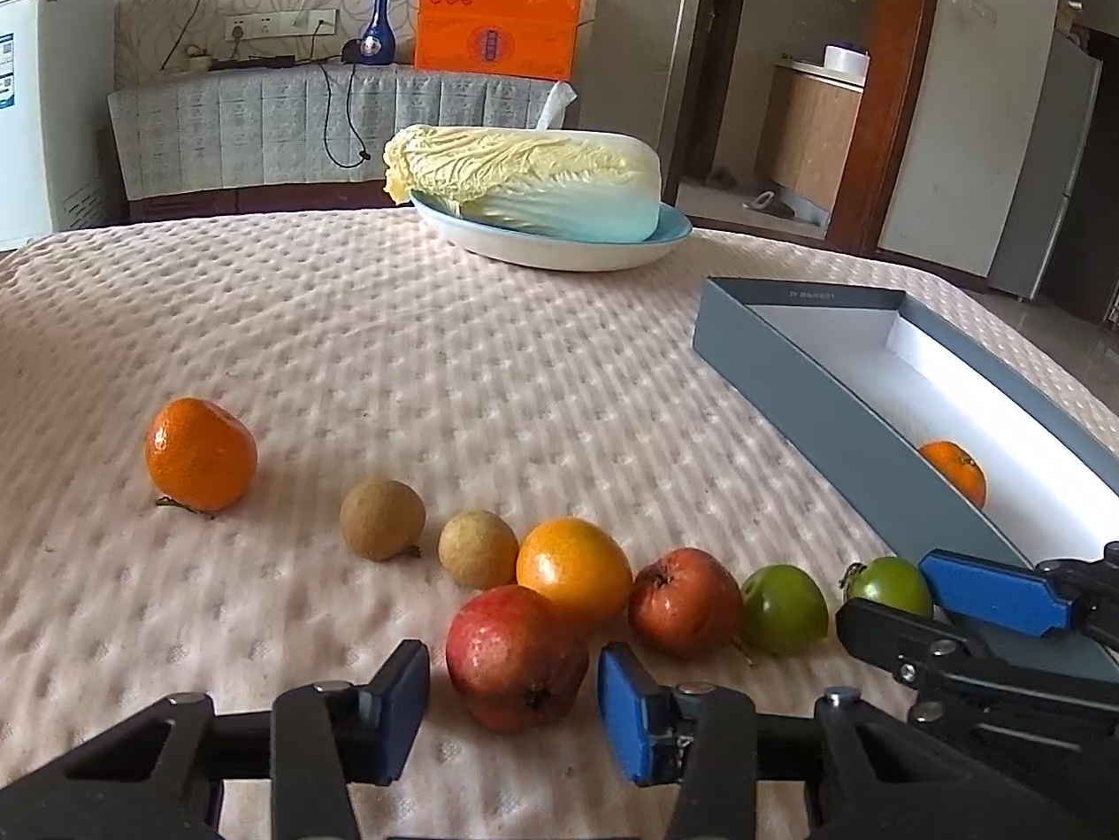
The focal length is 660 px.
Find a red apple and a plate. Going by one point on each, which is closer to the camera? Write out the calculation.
Red apple: pixel (518, 665), depth ≈ 14.1 cm
Plate: pixel (504, 245), depth ≈ 38.5 cm
Depths: 14.1 < 38.5
Closer: red apple
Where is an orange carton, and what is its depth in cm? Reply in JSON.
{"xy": [494, 9], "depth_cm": 130.7}
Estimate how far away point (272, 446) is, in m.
0.241
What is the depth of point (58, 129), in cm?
115.4
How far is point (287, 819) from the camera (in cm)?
6.5
